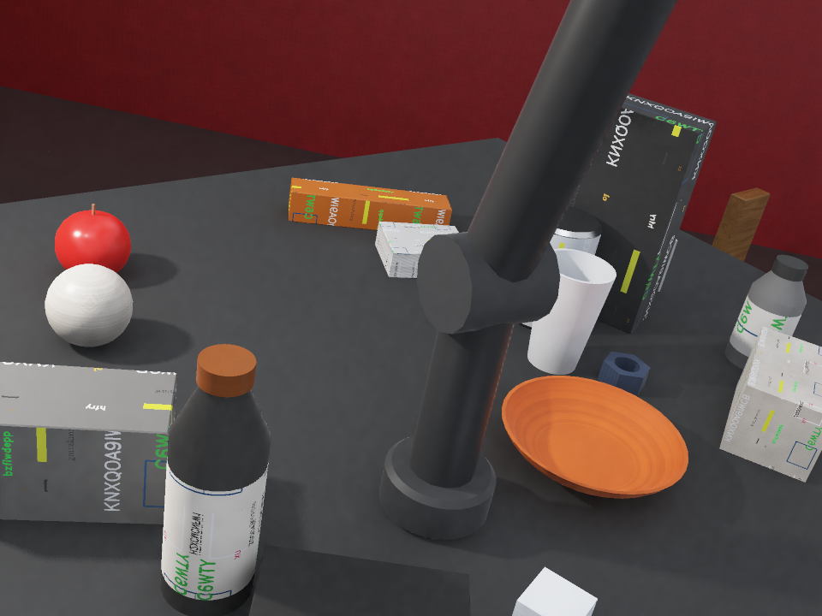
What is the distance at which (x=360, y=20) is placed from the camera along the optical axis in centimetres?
349.6

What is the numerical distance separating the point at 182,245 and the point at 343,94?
2841 mm

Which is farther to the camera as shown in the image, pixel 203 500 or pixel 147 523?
pixel 147 523

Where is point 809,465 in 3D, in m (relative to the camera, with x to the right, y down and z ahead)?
(0.325, 0.129, 0.738)

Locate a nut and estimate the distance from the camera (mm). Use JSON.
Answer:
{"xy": [624, 372], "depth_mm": 809}

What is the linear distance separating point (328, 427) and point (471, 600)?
0.616 feet

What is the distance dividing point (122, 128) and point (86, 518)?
3.310 meters

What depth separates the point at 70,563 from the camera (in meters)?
0.543

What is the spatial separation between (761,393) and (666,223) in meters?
0.199

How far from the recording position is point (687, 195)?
34.67 inches

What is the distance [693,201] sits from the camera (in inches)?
144.61

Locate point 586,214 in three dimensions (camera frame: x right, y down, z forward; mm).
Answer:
(171, -91, 882)

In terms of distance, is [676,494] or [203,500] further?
[676,494]

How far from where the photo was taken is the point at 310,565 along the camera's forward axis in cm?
52.5

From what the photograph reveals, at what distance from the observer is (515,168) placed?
1.586ft

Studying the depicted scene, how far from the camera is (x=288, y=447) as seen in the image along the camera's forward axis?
67.0 cm

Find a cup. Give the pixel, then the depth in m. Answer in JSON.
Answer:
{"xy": [570, 311], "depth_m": 0.786}

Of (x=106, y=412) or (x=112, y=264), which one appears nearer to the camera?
(x=106, y=412)

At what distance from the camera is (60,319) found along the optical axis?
700 millimetres
